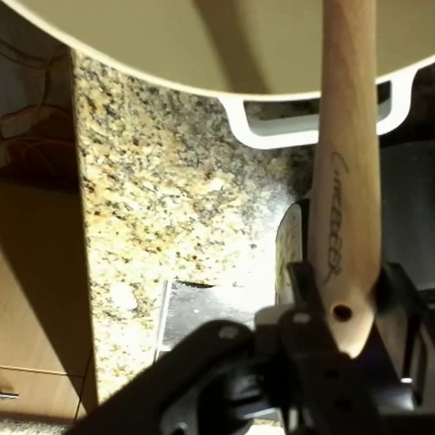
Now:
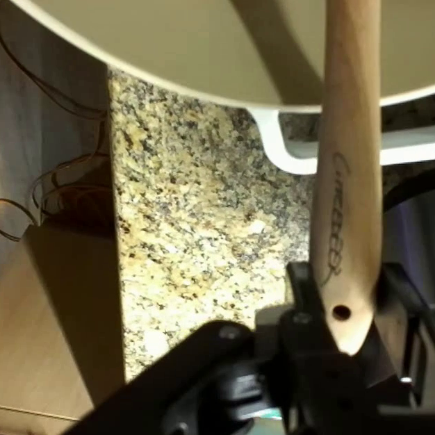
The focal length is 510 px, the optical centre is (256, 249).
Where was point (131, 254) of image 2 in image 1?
[96, 212]
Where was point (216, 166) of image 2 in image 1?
[177, 129]
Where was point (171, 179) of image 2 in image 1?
[134, 141]
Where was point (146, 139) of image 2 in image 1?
[109, 104]
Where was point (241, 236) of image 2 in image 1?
[202, 193]
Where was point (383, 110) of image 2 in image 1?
hidden
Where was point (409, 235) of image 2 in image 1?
hidden
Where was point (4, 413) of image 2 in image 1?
out of view
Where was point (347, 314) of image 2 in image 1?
moved
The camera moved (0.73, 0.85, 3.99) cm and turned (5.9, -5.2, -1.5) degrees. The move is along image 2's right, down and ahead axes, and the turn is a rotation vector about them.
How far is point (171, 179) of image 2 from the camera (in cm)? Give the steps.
In image 1: (134, 141)
Lens distortion: small
With the camera's turn undone = (134, 141) rotated by (-5.9, 5.2, 1.5) degrees = (186, 194)
Parallax in x = 186 - 171 = 15 px
Pixels from centre = 186 - 256 = -70 px
Depth = (focal length * move right - pixels from centre * move ahead) / parallax = (510 * 0.73 - (-70) * 3.99) / 15 = (372.3 - (-279.3)) / 15 = 651.6 / 15 = 43.4 cm
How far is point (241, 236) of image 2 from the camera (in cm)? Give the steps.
In image 1: (202, 193)
Lens distortion: small
With the camera's turn undone = (202, 193) rotated by (-5.9, 5.2, 1.5) degrees = (249, 245)
Parallax in y = 245 - 236 = 9 px, too small to triangulate
Depth by eye: about 47.9 cm
